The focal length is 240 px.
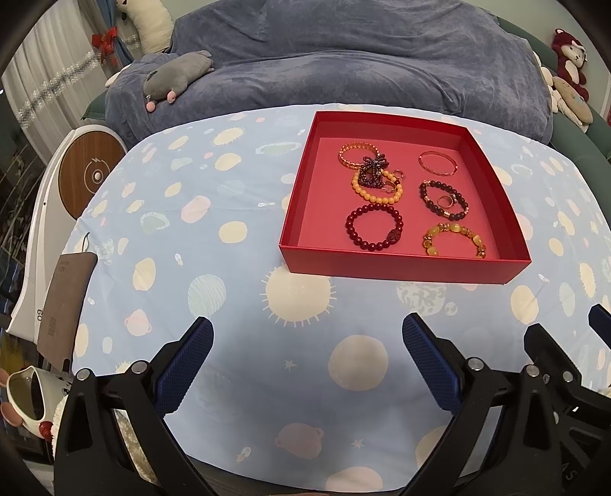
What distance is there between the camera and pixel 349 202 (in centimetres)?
26.7

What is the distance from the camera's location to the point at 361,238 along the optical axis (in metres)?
0.232

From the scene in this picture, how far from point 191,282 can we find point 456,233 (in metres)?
0.299

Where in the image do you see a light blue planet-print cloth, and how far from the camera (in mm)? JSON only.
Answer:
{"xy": [228, 228], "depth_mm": 266}

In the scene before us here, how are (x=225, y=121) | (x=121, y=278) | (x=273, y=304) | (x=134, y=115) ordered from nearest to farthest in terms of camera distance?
1. (x=273, y=304)
2. (x=121, y=278)
3. (x=225, y=121)
4. (x=134, y=115)

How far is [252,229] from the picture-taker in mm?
262

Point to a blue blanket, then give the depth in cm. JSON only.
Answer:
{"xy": [325, 57], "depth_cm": 77.7}

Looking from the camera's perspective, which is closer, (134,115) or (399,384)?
(399,384)

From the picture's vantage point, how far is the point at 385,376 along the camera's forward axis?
165mm

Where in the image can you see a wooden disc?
(89, 176)

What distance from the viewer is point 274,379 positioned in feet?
0.572

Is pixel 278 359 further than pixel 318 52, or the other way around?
pixel 318 52

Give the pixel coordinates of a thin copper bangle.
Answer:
(437, 162)

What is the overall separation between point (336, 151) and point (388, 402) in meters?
0.315

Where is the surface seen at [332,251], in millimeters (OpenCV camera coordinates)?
(21, 3, 179)

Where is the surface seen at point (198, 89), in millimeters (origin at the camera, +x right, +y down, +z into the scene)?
(-471, -694, 780)

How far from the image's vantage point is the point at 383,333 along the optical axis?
18.5 cm

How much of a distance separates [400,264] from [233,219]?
19.5 cm

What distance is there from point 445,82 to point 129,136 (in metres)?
1.461

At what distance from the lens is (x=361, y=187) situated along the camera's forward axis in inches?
10.94

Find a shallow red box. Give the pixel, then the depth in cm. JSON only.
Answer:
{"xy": [401, 267], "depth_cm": 18.5}

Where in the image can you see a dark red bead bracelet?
(372, 226)

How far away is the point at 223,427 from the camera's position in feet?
0.494
